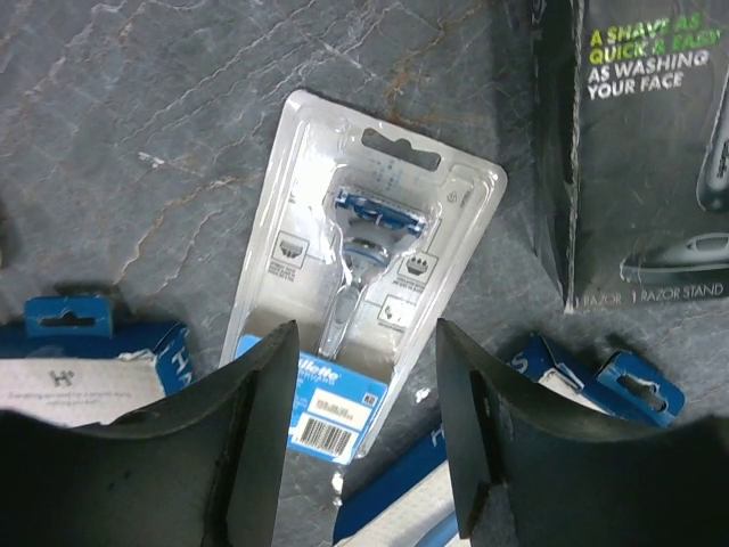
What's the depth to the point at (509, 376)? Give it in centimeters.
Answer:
approx. 9.4 cm
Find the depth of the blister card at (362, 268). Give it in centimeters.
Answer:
approx. 21.2 cm
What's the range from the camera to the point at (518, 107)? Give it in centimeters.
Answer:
approx. 18.6 cm
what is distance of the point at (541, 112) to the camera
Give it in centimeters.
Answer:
approx. 15.7 cm
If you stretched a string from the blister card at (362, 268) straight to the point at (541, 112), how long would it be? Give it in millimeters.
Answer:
approx. 101 mm
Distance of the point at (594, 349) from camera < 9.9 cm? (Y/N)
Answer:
N
